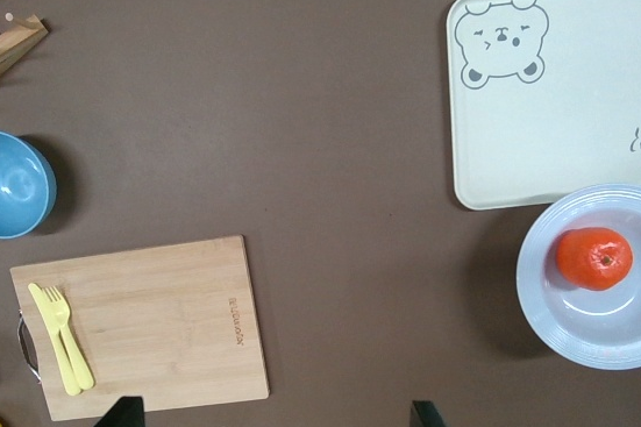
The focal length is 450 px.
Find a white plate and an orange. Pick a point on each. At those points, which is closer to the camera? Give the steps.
White plate: at (619, 328), depth ≈ 61.9 cm
Orange: at (593, 255), depth ≈ 54.3 cm
Depths: 54.3 < 61.9
Closer to the camera: orange
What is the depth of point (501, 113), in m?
0.58
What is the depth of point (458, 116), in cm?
57.8
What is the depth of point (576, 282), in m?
0.58
